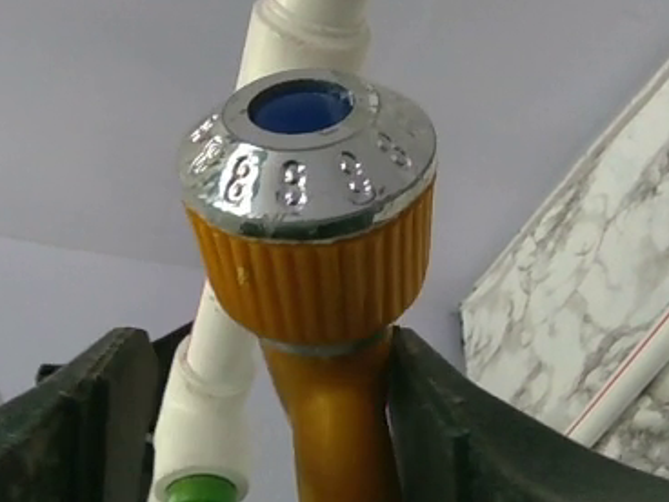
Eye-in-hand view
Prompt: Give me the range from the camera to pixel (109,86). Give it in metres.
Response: The camera sees pixel (109,86) at a depth of 0.690 metres.

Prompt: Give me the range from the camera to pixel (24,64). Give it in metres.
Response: The camera sees pixel (24,64) at a depth of 0.667 metres.

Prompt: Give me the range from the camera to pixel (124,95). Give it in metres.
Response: The camera sees pixel (124,95) at a depth of 0.702 metres.

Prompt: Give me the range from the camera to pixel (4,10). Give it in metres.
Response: The camera sees pixel (4,10) at a depth of 0.616 metres.

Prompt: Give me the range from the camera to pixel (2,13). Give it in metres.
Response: The camera sees pixel (2,13) at a depth of 0.619 metres.

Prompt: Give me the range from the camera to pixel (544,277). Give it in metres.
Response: The camera sees pixel (544,277) at a depth of 0.795 metres.

